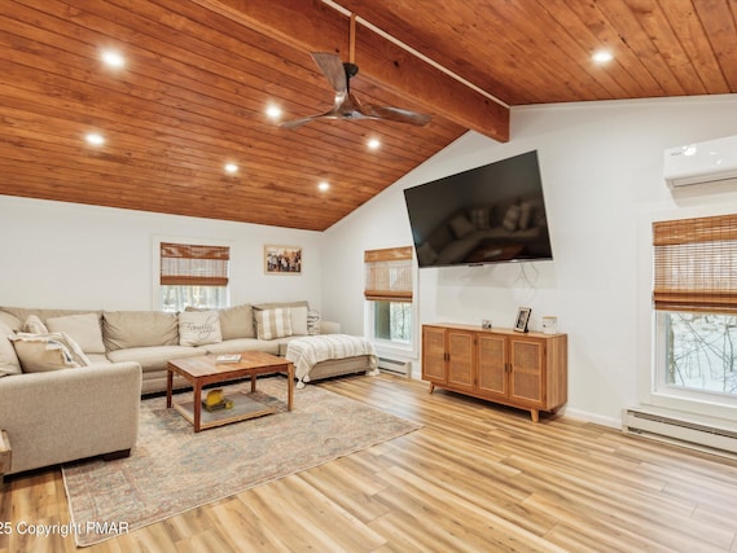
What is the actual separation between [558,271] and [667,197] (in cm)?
108

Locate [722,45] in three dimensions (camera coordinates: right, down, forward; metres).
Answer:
(2.02, -1.31, 2.30)

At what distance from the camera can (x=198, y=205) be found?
5.49m

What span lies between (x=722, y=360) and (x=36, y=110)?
5.67 metres

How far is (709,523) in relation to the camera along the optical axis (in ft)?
6.97

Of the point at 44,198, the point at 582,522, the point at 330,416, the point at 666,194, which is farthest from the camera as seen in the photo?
the point at 44,198

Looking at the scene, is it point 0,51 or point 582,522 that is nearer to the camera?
point 582,522

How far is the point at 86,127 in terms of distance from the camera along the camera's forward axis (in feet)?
11.8

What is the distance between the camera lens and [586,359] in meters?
3.74

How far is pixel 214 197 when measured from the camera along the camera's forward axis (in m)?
5.34

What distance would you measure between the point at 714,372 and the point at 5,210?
6.94 metres

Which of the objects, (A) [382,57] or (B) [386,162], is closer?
(A) [382,57]

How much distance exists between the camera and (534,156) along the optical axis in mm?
3474

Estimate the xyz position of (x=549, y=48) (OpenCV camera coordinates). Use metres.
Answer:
(1.19, -1.50, 2.68)

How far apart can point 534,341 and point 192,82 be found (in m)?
3.54

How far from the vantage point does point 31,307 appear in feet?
15.5

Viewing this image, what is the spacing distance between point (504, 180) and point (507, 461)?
7.81 feet

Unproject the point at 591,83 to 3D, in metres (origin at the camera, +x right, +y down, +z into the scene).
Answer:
(1.77, -1.53, 3.22)

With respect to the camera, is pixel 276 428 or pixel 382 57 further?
pixel 276 428

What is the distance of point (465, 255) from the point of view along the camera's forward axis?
4360 millimetres

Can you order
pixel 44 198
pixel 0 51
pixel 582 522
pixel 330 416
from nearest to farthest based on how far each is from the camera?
pixel 582 522 → pixel 0 51 → pixel 330 416 → pixel 44 198

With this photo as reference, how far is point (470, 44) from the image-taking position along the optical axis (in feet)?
9.17

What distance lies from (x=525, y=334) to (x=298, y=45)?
2.99 m
